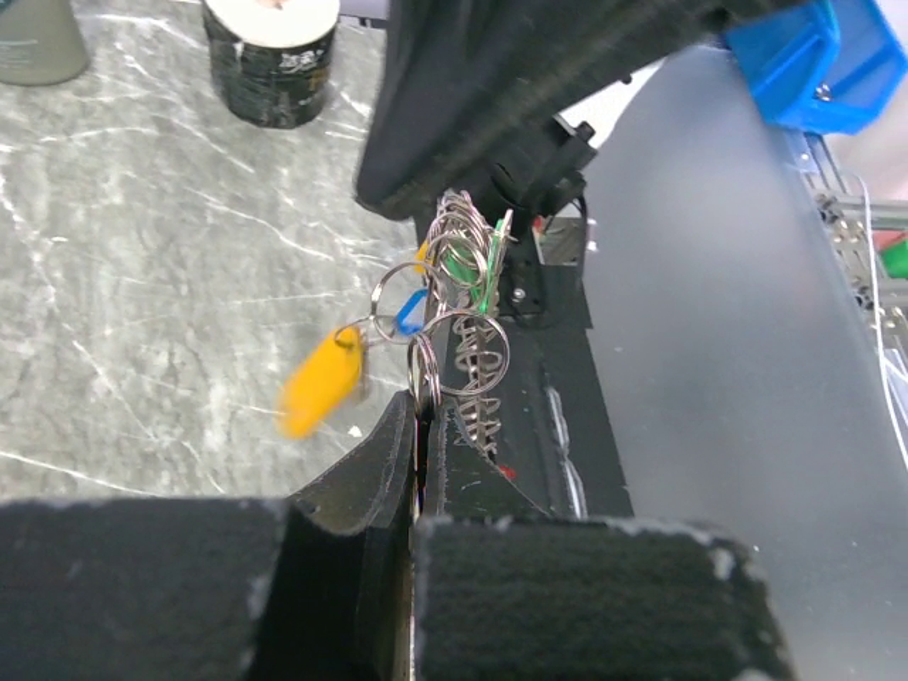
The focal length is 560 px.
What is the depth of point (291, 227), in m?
0.471
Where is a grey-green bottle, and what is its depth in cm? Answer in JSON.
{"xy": [43, 46], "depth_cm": 41.9}
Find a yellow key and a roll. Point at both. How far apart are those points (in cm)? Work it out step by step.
Yellow key: pixel (327, 379), depth: about 40.9 cm
Roll: pixel (270, 46), depth: about 41.4 cm
Difference in the image plane: about 25.4 cm
Depth difference = 41.4 - 40.9 = 0.5 cm
Straight-line distance = sqrt(difference in the image plane^2 + depth difference^2) = sqrt(25.4^2 + 0.5^2) = 25.4 cm
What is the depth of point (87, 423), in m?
0.374
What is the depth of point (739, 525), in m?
0.499
